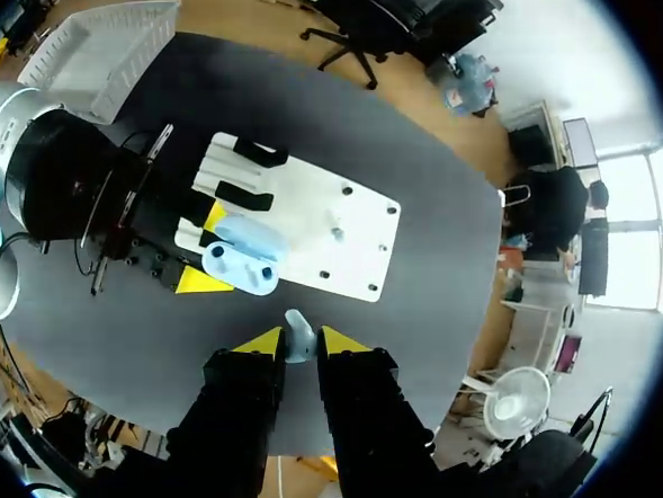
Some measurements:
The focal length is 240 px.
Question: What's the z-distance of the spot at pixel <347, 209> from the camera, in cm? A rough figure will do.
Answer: roughly 33 centimeters

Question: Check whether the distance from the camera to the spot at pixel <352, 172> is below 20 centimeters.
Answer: no

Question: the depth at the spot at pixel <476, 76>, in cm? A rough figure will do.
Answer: roughly 122 centimeters

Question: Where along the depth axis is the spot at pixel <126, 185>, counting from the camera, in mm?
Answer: roughly 103 millimeters

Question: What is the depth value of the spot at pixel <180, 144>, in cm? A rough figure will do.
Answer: roughly 25 centimeters

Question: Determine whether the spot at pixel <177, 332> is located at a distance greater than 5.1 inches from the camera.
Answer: yes

